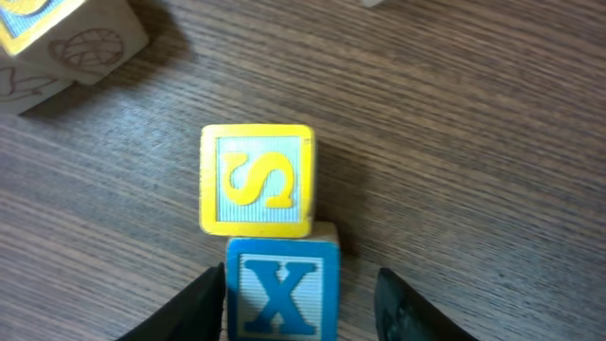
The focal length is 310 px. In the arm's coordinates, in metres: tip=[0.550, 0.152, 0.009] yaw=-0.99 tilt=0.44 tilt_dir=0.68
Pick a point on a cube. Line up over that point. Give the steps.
Cube: at (282, 270)
Spot straight below the gripper: (299, 282)
Offset right in the picture ≈ -0.003 m
Offset up in the picture ≈ 0.008 m
Picture right, in the arm's axes = (cos(yaw), sin(yaw)) = (cos(-0.99), sin(-0.99)) = (0.549, -0.836)
Picture up, in the arm's axes = (-sin(yaw), cos(yaw)) = (0.836, 0.549)
Move = offset right · picture right + offset up · picture up = -0.003 · (0.549, -0.836) + 0.008 · (0.836, 0.549) = (0.005, 0.007) m
Target = tip + move = (0.550, 0.152) + (0.005, 0.007) = (0.555, 0.159) m
Distance to move = √(0.005² + 0.007²) = 0.009 m
Lined up already (within 0.02 m)? 0.009 < 0.02, so yes
